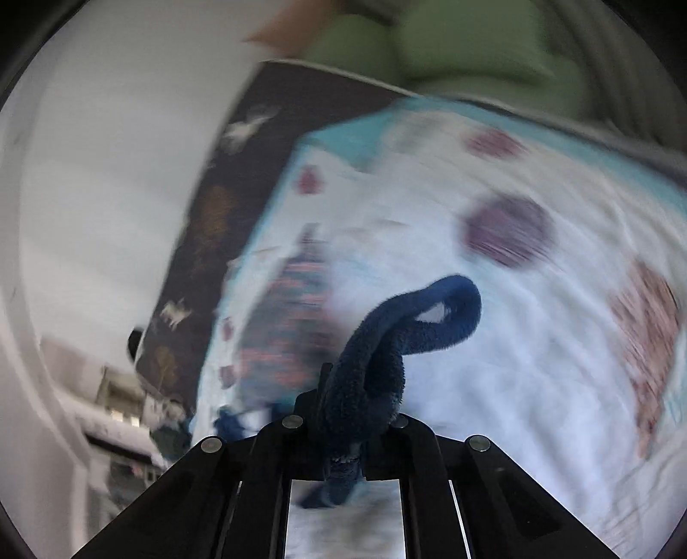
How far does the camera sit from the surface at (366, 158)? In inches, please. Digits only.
25.0
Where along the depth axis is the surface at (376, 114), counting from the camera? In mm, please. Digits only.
643
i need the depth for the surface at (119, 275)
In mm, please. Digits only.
1180
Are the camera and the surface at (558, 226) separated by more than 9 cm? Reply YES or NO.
YES.
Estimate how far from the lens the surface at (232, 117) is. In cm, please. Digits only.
90.9
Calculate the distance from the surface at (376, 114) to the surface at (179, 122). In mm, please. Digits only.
949
